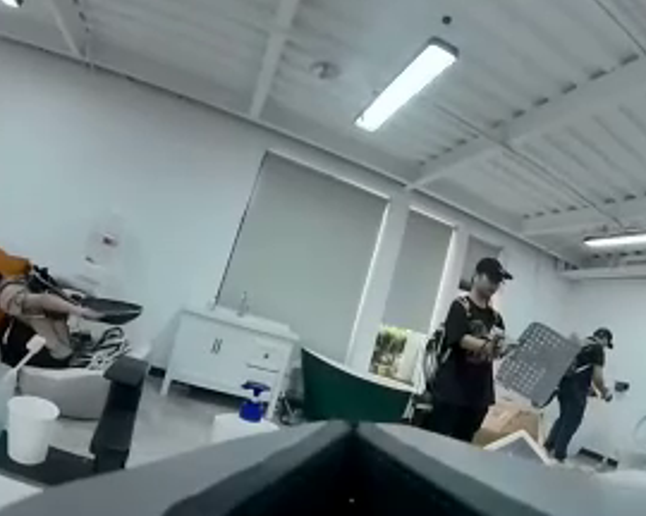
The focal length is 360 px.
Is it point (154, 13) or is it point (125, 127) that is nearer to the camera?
point (154, 13)

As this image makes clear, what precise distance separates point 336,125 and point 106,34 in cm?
243.5

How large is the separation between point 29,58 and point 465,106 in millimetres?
4303

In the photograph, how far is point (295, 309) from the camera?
12.470 ft

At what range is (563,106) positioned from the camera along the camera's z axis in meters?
2.055

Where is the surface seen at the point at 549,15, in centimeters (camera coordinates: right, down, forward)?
(122.5, -134.3, 153.9)

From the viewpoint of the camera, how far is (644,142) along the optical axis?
2.128 metres

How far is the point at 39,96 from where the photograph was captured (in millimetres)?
2975

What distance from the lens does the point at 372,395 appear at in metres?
3.100

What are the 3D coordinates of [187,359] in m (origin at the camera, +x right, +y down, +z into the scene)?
(-1.122, 0.841, 2.858)

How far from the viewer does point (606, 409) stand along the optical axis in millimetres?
3793

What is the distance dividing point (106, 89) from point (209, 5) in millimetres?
1680

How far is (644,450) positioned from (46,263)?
21.677 feet

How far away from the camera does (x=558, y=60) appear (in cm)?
181.6

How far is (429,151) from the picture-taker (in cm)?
350.3

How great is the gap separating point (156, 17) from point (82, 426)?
9.939ft

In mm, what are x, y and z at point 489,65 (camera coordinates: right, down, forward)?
(1099, -1294, 2094)

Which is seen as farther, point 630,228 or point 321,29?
point 630,228

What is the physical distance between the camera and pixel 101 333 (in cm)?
238.0

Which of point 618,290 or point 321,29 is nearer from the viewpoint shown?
point 321,29

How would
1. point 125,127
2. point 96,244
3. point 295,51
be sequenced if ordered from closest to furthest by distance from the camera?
point 295,51
point 96,244
point 125,127

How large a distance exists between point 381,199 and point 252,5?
100.64 inches

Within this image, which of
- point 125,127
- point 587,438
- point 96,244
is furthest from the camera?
point 587,438
